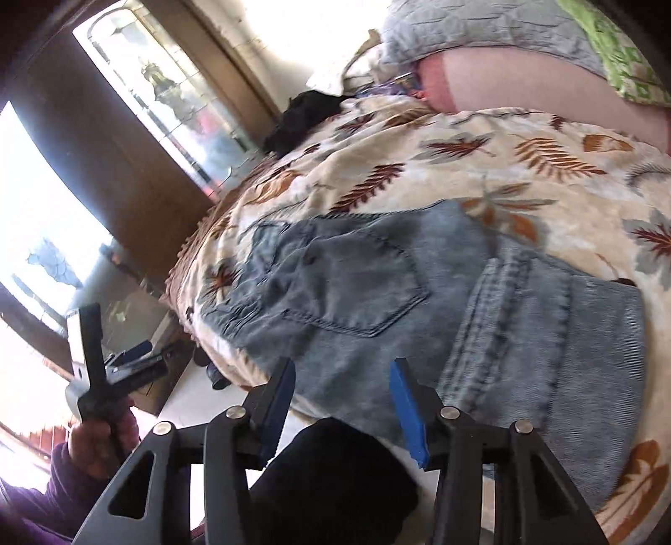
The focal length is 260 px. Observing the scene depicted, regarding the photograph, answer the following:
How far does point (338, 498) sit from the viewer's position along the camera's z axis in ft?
0.56

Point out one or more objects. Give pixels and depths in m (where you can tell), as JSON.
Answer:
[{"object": "green cloth", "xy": [620, 54]}, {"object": "leaf-patterned blanket", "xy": [524, 168], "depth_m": 0.271}]

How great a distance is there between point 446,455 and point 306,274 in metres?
0.21

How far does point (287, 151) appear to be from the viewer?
0.71m

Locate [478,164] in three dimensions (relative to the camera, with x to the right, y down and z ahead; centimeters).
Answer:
(21.2, -20.1, 31.6)

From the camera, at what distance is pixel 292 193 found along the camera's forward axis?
49.4 cm

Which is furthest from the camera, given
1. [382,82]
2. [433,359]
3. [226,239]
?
[382,82]

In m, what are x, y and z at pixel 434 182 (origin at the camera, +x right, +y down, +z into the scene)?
(0.138, -0.166, 0.334)

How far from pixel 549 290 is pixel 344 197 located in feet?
1.07

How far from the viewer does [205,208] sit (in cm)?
99.0

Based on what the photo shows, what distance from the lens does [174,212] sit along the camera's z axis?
88.9cm

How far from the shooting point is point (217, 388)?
0.87 metres

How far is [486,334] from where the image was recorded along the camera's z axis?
6.70 inches

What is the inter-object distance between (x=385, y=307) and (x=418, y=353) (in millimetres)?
52

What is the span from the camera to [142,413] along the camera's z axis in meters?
0.96

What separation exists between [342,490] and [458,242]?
251mm

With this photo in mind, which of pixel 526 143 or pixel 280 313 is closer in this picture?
pixel 280 313

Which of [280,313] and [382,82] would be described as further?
[382,82]
